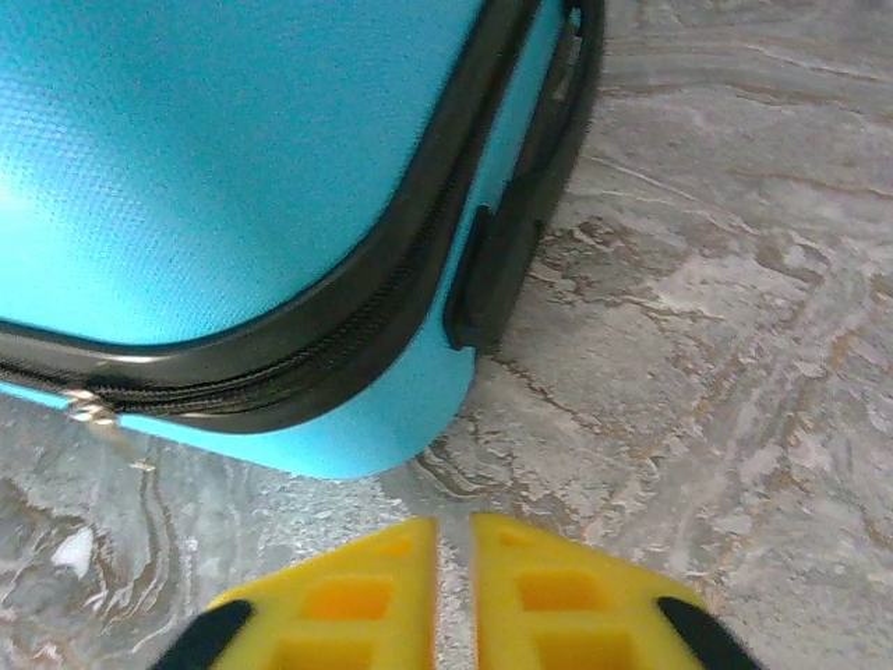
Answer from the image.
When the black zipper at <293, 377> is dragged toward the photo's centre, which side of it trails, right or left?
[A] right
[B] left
B
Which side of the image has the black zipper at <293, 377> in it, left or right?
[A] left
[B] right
A
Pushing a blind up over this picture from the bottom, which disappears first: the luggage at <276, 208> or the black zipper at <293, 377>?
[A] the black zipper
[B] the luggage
A
